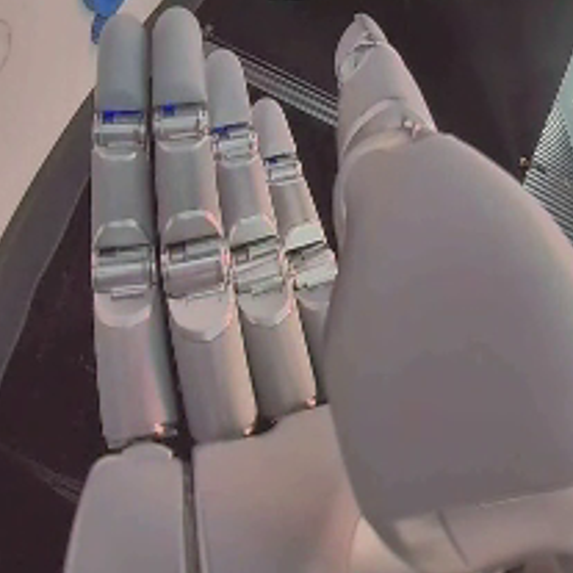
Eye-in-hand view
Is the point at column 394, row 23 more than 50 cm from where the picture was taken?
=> yep
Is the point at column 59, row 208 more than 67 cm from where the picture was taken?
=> nope
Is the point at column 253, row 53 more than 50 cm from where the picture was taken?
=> yep
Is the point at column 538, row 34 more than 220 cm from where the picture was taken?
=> nope
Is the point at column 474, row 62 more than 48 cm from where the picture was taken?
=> yep
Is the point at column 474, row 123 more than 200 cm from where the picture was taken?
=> nope
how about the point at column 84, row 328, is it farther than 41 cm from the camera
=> yep
